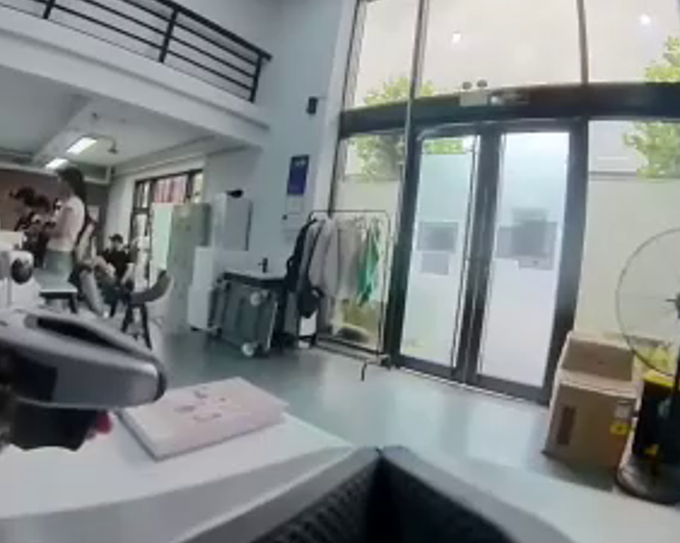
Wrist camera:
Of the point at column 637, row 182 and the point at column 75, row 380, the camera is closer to the point at column 75, row 380.
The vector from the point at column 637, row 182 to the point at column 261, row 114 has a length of 4.30 m.
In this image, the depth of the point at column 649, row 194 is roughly 2.28 m.
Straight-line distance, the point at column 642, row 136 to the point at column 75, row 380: 3.58 m.
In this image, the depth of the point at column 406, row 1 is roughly 3.74 m.
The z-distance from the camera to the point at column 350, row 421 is 2.48 m.
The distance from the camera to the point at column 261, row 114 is 4.53 m.
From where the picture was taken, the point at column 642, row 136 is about 2.30 m away.
